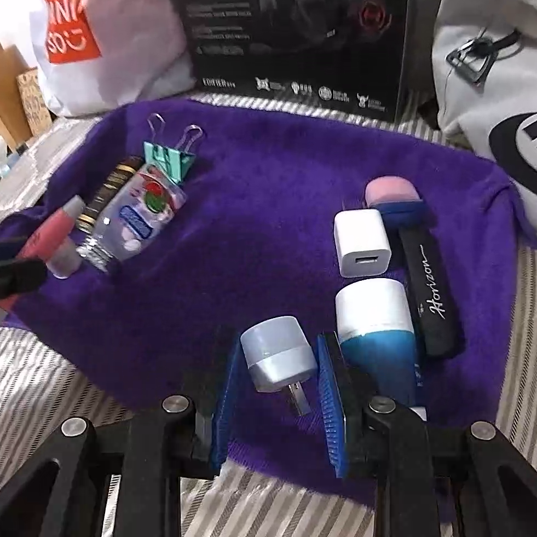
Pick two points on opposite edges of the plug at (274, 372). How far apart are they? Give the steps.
Real size ~ 2.2 cm
Edges: (252, 381), (314, 356)
Size in the image = sqrt((314 - 252)**2 + (381 - 356)**2) = 67 px
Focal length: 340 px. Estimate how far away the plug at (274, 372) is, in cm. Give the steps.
Depth = focal length * real size / size in the image = 340 * 2.2 / 67 = 11.2 cm
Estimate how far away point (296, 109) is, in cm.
30.0
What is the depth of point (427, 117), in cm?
27.6
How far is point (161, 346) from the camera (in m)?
0.179
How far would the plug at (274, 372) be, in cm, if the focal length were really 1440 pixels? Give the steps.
Depth = focal length * real size / size in the image = 1440 * 2.2 / 67 = 47.3 cm
